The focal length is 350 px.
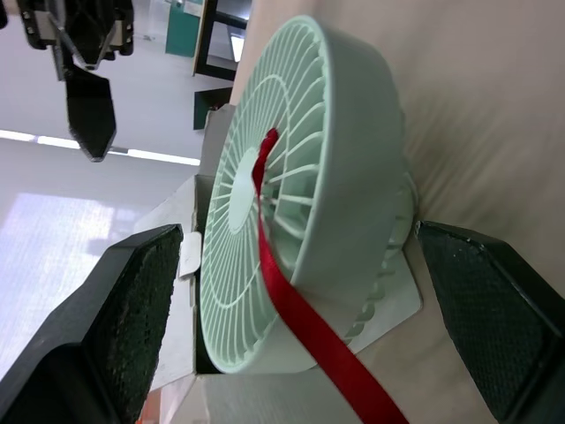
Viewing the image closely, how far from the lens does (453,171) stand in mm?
138

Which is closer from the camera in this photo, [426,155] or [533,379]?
[533,379]

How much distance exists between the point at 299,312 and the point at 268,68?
0.386ft

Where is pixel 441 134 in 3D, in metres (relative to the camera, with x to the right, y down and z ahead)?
(0.067, -0.034, 0.146)

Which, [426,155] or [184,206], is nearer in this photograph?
[426,155]

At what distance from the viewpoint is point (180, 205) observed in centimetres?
28.5

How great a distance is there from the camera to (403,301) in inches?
6.06

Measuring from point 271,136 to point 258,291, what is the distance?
63 millimetres

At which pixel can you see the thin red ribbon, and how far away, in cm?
[305, 328], 8.4 cm

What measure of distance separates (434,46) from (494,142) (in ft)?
0.212

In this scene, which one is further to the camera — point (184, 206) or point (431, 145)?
point (184, 206)

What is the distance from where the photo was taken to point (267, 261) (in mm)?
98

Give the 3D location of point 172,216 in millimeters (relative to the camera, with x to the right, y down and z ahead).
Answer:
(-92, 2, 287)

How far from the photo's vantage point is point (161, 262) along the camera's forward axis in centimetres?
8.4

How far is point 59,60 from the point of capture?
0.225m

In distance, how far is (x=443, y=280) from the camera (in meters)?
0.089

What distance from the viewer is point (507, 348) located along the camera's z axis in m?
0.066

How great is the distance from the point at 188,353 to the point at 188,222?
0.100 m
